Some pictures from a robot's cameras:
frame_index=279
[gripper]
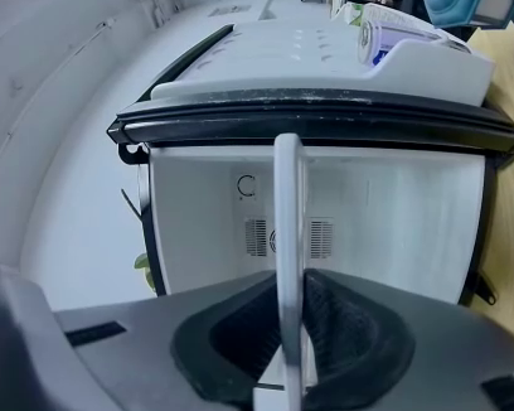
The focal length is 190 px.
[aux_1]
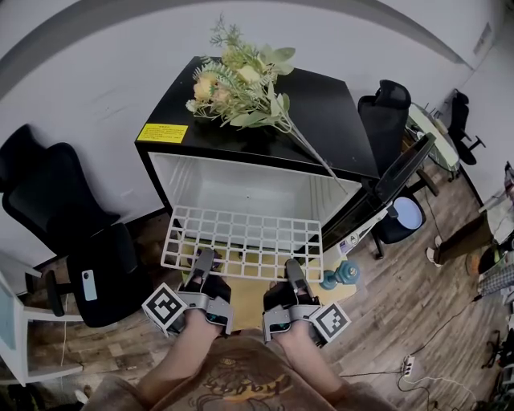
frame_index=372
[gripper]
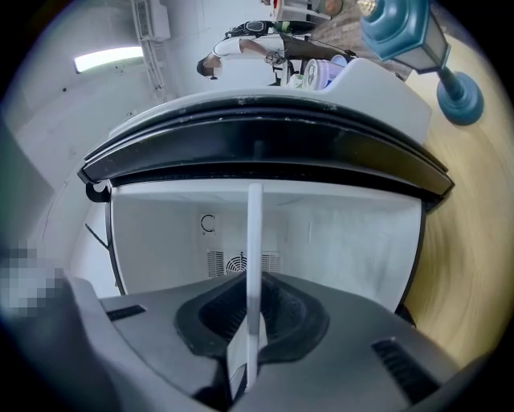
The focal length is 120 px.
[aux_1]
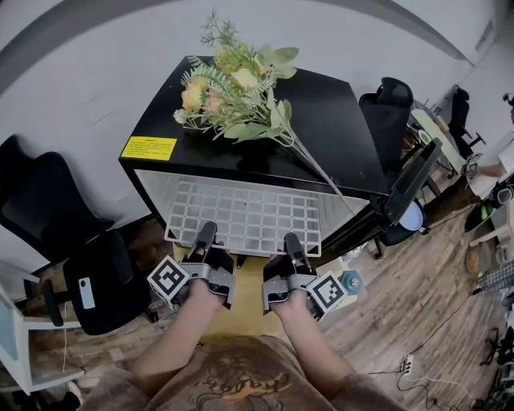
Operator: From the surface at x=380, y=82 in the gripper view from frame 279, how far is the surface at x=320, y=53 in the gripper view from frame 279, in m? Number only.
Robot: 0.136
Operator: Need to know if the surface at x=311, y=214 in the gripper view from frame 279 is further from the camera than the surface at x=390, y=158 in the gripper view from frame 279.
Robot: Yep.
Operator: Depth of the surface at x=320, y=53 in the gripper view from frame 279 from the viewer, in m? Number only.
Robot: 0.198
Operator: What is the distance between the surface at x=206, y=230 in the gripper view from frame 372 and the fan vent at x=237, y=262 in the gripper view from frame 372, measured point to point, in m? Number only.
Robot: 0.117
